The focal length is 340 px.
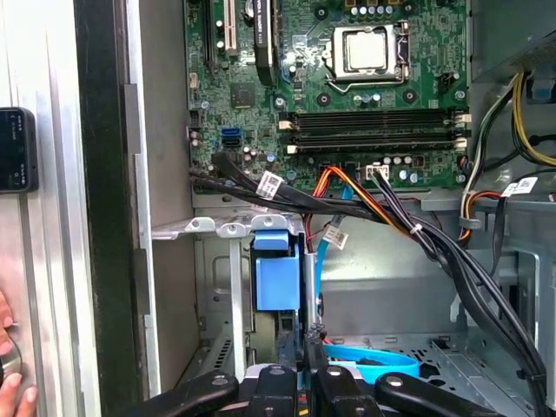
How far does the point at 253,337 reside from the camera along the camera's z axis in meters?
0.18

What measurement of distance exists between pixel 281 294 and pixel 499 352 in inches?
8.35

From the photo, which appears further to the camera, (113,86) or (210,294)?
(210,294)

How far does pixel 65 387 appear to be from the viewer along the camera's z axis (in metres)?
0.35

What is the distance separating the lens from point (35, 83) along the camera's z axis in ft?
1.06

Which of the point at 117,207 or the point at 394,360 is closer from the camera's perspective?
the point at 117,207

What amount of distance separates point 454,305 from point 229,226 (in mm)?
198

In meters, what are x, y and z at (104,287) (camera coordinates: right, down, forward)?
(-0.079, 0.034, 0.155)

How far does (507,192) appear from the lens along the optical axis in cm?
24.1

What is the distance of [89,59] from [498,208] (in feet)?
0.87

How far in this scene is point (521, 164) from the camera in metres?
0.30

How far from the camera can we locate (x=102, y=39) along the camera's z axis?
14.8cm

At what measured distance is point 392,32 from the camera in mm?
293

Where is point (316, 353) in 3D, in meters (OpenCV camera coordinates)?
(0.015, 0.055, 0.134)

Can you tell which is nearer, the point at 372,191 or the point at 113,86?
the point at 113,86

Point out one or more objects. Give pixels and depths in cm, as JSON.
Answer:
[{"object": "disk", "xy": [306, 300], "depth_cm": 18.2}]

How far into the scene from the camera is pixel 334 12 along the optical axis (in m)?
0.30

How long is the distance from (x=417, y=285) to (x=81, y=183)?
337 millimetres
